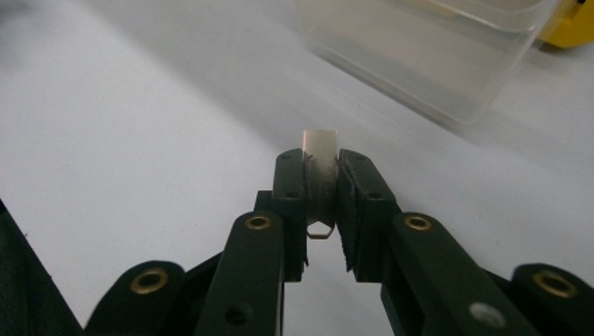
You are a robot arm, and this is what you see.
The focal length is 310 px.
Compute the norm of the vector from the point at column 394, row 165 to the point at column 81, row 133. [millimeters] Roughly is fine. Number only.
Answer: 215
Depth to the point at column 30, row 42, please. [millimeters] Roughly is fine. Number only.
Answer: 274
How far does the camera sit from the point at column 377, row 252, in millimeters? Roughly is fine. Number only.
Answer: 78
Need the closer of the point at column 52, row 219 and the point at column 524, row 178 to the camera.
Answer: point at column 524, row 178
I need to know: is the point at column 177, row 170 over 84 mm from the camera?
Answer: Yes
